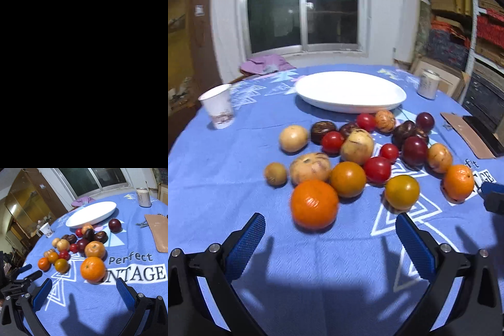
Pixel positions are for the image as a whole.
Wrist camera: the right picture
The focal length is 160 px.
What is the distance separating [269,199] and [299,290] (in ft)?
0.34

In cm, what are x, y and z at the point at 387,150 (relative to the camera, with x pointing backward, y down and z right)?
(-19.8, -2.3, 6.7)

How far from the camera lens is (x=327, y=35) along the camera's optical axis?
1.11 m

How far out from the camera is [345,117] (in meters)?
0.29

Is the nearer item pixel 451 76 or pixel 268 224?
pixel 268 224

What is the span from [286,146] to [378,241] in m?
0.16

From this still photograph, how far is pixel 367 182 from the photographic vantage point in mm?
188

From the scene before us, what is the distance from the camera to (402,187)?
0.478ft

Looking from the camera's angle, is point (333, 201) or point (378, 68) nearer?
point (333, 201)

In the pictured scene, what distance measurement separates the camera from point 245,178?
0.18 metres

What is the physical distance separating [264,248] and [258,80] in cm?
58.7

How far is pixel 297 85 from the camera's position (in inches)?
12.58

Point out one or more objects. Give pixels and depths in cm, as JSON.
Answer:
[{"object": "small brown fruit", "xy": [276, 173], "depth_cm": 16.9}, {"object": "blue patterned cloth", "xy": [203, 181], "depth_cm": 17.5}, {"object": "oval white dish", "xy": [350, 90], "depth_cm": 37.3}, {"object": "orange-yellow tomato", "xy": [348, 179], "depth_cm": 15.6}, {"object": "large orange", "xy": [314, 204], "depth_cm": 12.8}, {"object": "streaked pale fruit", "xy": [310, 168], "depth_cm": 15.7}]

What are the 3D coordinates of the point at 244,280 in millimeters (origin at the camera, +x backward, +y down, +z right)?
(-100, 103, -83)

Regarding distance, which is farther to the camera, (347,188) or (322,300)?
(347,188)

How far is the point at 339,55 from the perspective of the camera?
1.20 metres

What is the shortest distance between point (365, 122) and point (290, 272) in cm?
22.8

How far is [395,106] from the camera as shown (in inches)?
10.84
